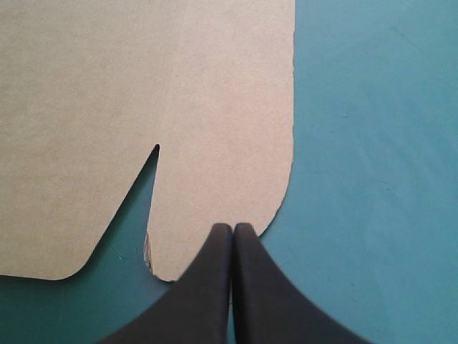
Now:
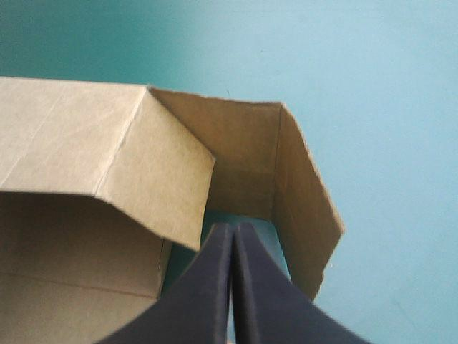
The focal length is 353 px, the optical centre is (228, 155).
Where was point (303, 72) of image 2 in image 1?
out of view
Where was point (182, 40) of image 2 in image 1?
out of view
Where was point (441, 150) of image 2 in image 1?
out of view
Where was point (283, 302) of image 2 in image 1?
on the gripper
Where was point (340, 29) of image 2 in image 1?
out of view
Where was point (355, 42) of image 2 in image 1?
out of view
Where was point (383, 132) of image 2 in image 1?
out of view
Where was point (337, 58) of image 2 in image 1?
out of view
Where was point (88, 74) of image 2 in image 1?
out of view
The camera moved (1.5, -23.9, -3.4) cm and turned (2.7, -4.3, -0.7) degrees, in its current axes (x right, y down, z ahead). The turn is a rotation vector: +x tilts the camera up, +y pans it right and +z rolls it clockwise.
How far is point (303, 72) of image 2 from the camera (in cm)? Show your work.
Match in image 1: out of view, so can't triangulate
Estimated depth ≈ 49.9 cm
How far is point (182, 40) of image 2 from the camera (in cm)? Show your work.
Match in image 1: out of view, so can't triangulate
Estimated depth ≈ 54.3 cm
